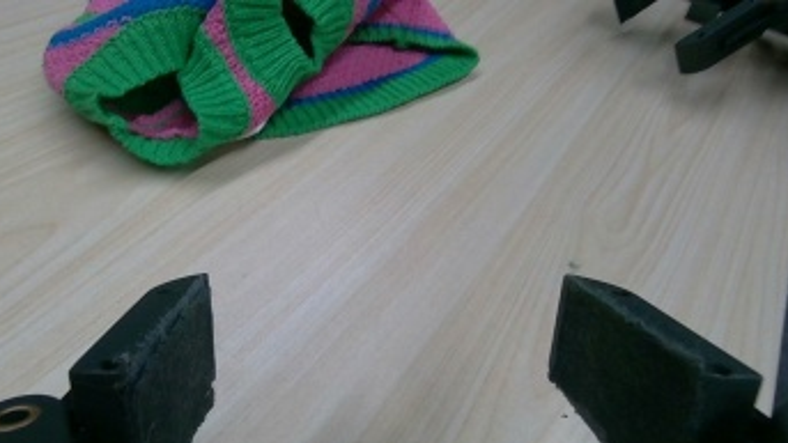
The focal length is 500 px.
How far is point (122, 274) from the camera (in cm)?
17.0
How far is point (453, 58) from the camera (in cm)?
27.4
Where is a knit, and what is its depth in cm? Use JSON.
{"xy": [191, 74], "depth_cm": 20.0}
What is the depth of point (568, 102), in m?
0.27
